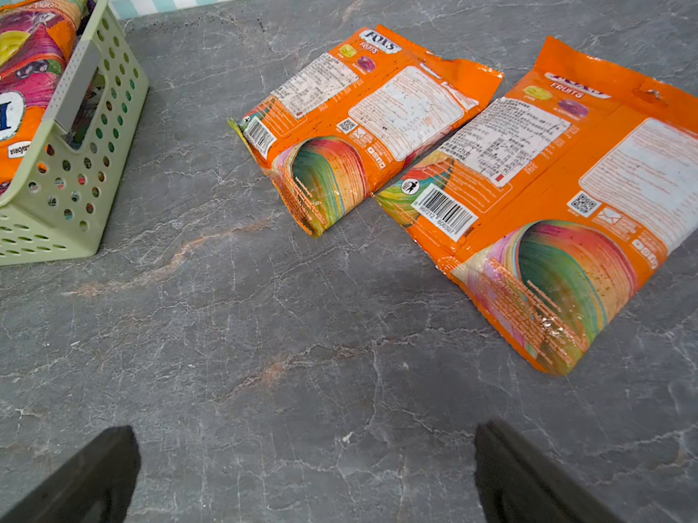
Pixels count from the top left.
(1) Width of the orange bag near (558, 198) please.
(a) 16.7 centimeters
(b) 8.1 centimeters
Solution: (a) 16.7 centimeters
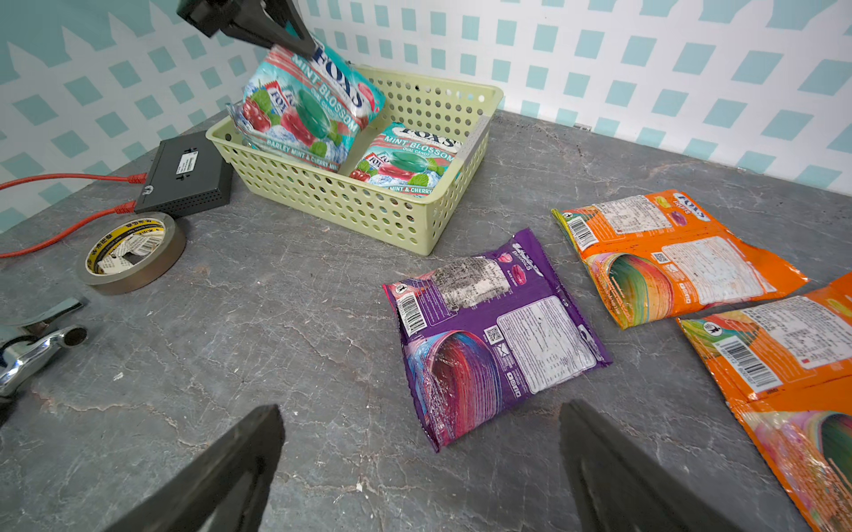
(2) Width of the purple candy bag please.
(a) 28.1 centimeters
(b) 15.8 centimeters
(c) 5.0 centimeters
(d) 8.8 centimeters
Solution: (b) 15.8 centimeters
